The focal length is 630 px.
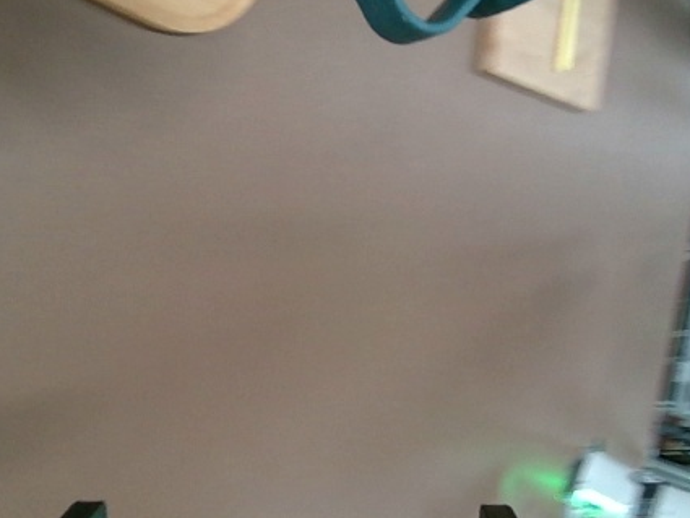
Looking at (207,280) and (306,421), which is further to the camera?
(306,421)

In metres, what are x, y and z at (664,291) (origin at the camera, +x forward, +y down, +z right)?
(1.595, 0.083, 0.810)

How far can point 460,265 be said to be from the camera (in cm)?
70.5

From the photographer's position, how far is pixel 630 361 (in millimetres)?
1437

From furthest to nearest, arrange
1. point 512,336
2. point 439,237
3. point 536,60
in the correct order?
1. point 512,336
2. point 536,60
3. point 439,237

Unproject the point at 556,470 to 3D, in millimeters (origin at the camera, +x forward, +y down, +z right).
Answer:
(1137, 385, 385)

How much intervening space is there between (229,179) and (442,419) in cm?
44.2

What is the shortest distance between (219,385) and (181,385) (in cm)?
3.6

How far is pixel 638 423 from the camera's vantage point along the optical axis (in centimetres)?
163.9

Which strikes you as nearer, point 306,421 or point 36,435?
point 36,435

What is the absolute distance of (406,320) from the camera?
0.64 metres

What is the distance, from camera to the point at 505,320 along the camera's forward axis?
83.2cm

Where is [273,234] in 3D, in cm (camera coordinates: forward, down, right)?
(46.8, -1.8, -5.3)

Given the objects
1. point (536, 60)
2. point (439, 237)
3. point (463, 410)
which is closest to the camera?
point (439, 237)

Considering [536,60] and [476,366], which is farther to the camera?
[476,366]

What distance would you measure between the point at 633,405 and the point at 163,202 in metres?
1.48

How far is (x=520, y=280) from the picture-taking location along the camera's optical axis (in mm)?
848

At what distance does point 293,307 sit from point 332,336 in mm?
61

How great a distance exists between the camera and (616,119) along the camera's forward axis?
1044 millimetres

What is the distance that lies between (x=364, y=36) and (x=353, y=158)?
0.10 m

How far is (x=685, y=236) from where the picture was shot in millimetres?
1666

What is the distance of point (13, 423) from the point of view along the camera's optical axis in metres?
0.34

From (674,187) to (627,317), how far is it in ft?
1.16
